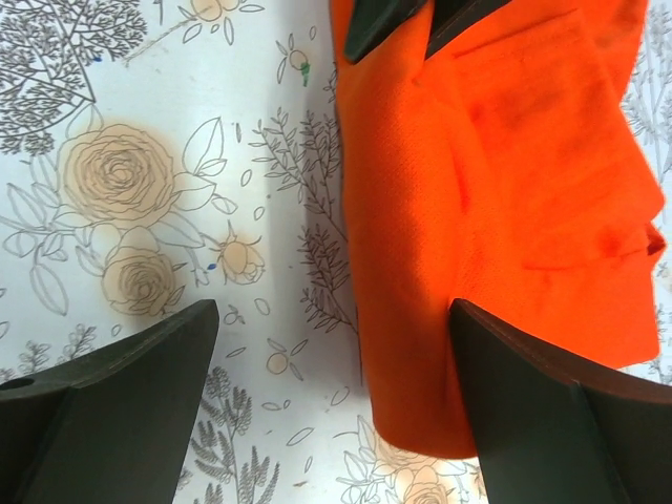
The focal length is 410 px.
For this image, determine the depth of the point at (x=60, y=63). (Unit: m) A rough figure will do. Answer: 0.15 metres, roughly.
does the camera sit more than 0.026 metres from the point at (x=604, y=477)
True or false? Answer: true
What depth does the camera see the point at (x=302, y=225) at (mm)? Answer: It's about 181 millimetres away.
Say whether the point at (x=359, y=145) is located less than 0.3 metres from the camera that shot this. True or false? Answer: true
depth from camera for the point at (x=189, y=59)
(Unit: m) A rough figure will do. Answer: 0.16 metres or so.
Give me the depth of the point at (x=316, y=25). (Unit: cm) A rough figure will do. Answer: It's roughly 18 centimetres from the lens.
